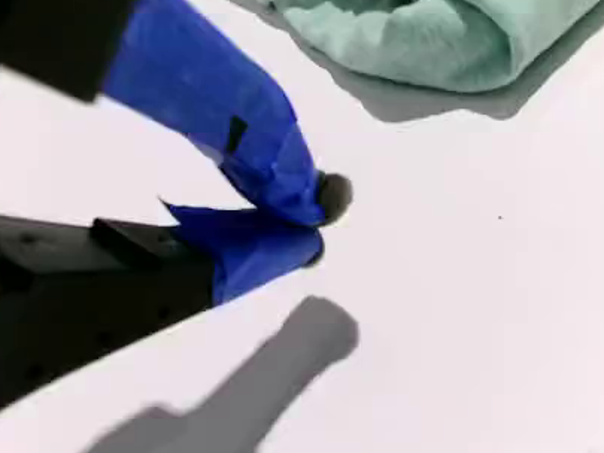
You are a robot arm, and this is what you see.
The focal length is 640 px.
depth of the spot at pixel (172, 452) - 15.0 centimetres.
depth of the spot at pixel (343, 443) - 13.2 centimetres.
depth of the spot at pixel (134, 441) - 15.6 centimetres.
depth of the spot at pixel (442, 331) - 14.1 centimetres.
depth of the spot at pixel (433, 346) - 13.9 centimetres.
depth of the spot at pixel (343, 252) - 17.1 centimetres.
